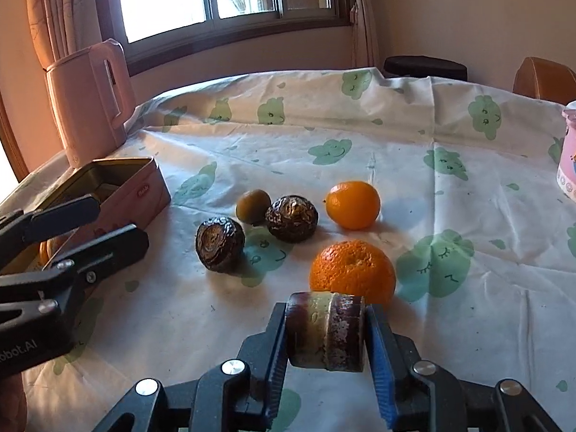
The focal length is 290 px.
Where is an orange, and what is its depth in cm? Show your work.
Position in the image: (350, 267)
Edges: (313, 260), (395, 278)
Apparent size = sqrt((395 - 313)^2 + (278 - 260)^2) = 84 px
Physical size ≈ 4.4 cm
Depth = focal length * physical size / apparent size = 290 * 4.4 / 84 = 15.2 cm
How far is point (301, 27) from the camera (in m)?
1.540
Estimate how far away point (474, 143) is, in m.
0.304
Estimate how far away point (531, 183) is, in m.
0.247
